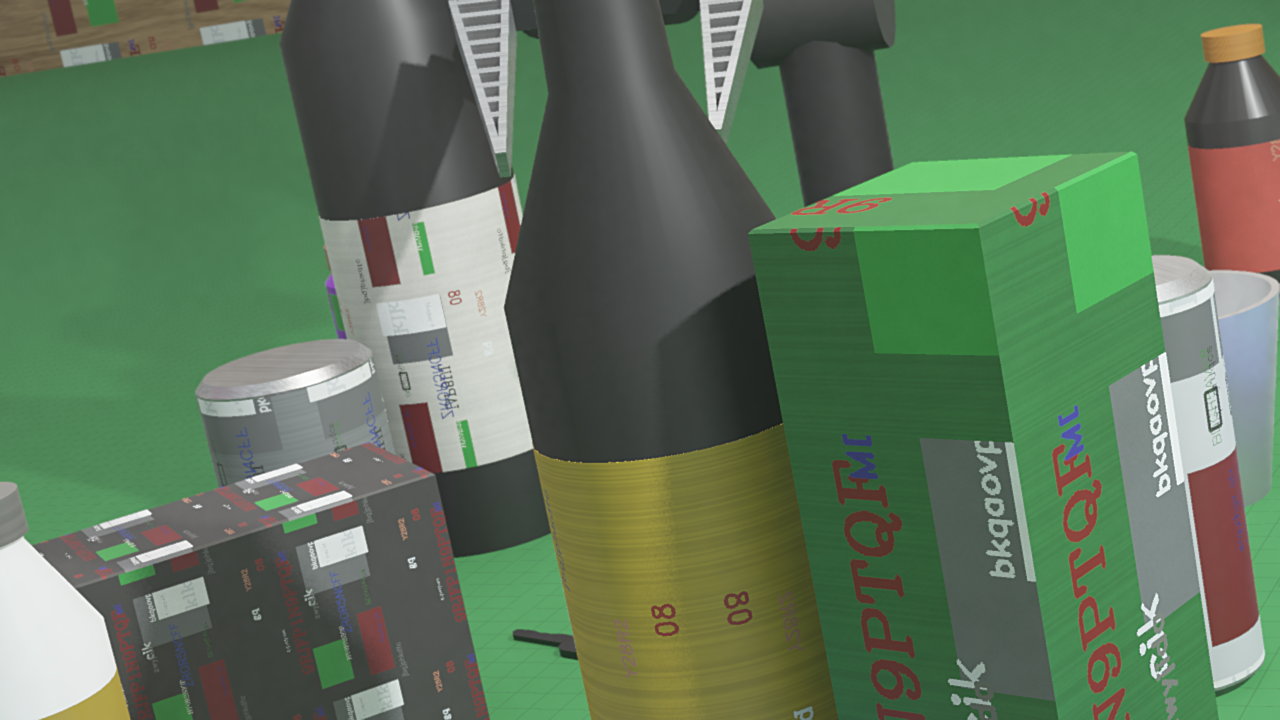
how much further is the bottle at (1237, 153) than the point at (1207, 584) from the cam
Measure in centimeters. Just the number. 44.5
The point at (826, 711) and the point at (1263, 338): which is further from the camera? point at (1263, 338)
From the camera's point of view, which is nearer: the point at (300, 432) or the point at (1220, 263)? point at (300, 432)
What's the camera depth reading for the point at (186, 490)? Measure in centimeters. Just the number. 122.0
